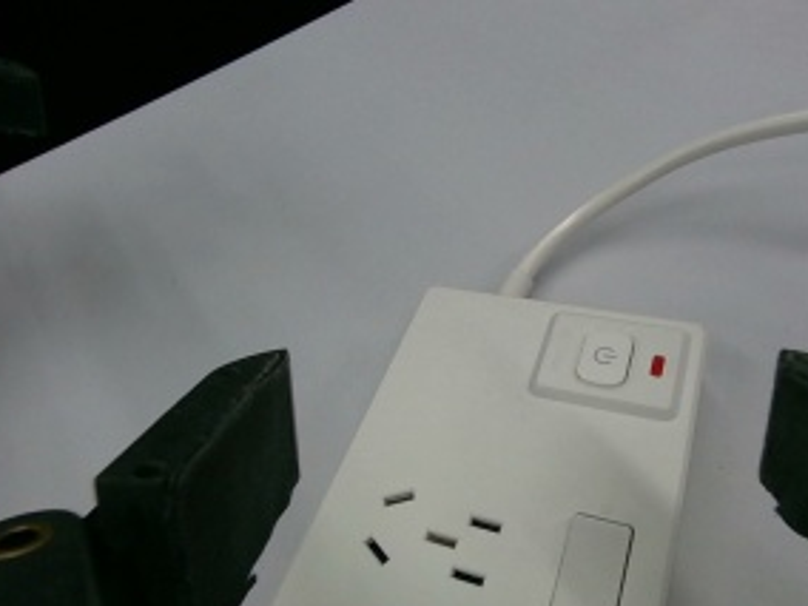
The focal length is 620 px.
Give the 3D distance separating the power button at (x=601, y=368) and the power strip at (x=482, y=564).
That's roughly 59 millimetres.
Would you mind estimating how wide the power button at (x=601, y=368) is?
roughly 13 millimetres
Farther one, the power strip at (x=482, y=564) or the power button at (x=601, y=368)?
I think the power button.
